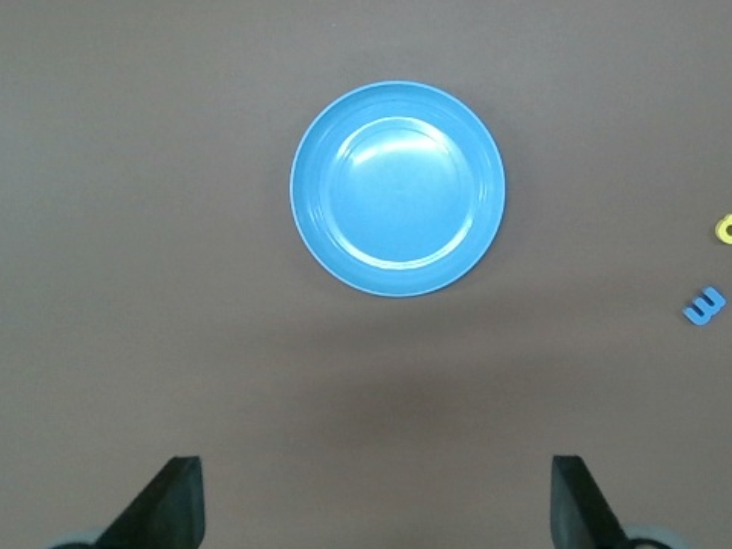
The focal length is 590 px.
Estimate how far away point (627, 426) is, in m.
0.586
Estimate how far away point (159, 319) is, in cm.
58.3
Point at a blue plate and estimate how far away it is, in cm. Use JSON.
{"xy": [397, 179], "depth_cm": 55.8}
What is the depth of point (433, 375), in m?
0.584
